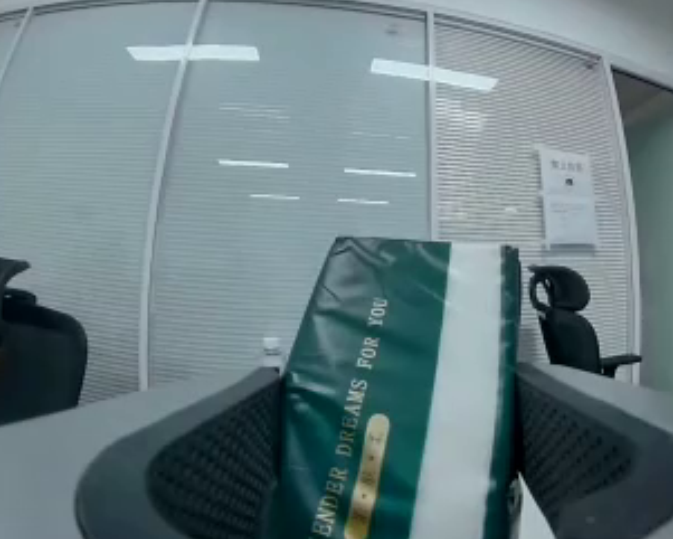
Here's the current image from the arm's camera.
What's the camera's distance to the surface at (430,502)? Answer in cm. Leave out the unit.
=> 7.4
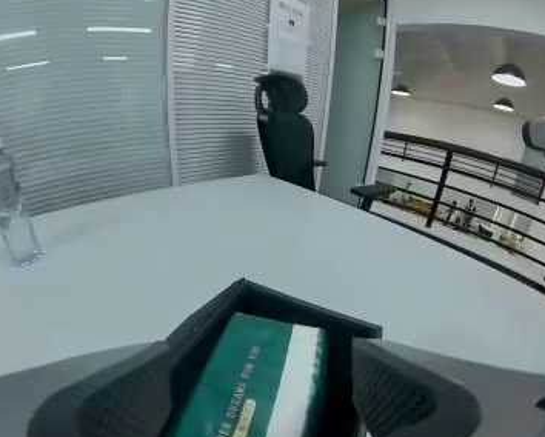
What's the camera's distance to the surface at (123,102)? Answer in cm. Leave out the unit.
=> 76.2
